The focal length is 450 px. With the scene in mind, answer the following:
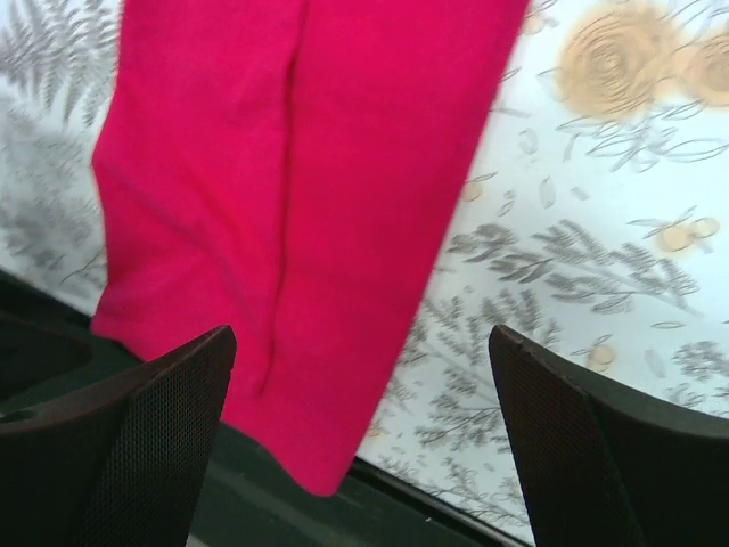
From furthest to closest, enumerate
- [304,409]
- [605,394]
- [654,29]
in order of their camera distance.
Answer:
[304,409], [654,29], [605,394]

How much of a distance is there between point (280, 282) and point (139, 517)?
17.6cm

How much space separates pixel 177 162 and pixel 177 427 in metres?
0.21

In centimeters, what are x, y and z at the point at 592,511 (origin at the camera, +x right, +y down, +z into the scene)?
(4.2, 4.3, 8.1)

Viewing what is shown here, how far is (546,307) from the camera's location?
213 millimetres

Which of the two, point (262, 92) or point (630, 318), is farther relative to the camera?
point (262, 92)

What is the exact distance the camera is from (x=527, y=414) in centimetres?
11.4

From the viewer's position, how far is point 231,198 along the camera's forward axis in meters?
0.26

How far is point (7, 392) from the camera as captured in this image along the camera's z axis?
22.7 centimetres

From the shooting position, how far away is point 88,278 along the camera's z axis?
326mm

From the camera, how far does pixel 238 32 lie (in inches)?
9.53

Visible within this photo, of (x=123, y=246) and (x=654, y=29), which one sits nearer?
(x=654, y=29)

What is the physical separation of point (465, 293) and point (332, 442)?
11.7cm

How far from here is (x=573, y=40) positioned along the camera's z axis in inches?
7.41

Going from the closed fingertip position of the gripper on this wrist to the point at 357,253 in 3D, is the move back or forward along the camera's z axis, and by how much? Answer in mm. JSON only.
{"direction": "forward", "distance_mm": 90}

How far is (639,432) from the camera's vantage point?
6.8cm

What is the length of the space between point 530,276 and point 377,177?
0.09 metres

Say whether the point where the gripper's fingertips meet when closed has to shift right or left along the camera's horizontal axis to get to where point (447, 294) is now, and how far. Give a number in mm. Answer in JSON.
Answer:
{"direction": "right", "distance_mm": 44}

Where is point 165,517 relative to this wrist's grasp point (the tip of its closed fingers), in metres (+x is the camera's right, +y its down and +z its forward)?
(-0.043, 0.034, -0.051)

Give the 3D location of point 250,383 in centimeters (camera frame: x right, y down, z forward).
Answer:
(-7.0, 6.4, 27.1)

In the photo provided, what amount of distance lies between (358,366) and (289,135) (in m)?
0.13

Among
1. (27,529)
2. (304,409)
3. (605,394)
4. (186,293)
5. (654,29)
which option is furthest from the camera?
(186,293)

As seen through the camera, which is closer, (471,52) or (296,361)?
(471,52)

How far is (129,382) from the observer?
0.312 ft

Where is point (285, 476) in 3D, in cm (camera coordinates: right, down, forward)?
(-5.3, 13.1, 29.4)

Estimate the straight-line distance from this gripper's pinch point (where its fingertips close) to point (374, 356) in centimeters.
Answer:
9.9

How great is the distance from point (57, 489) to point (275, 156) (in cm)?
20.5
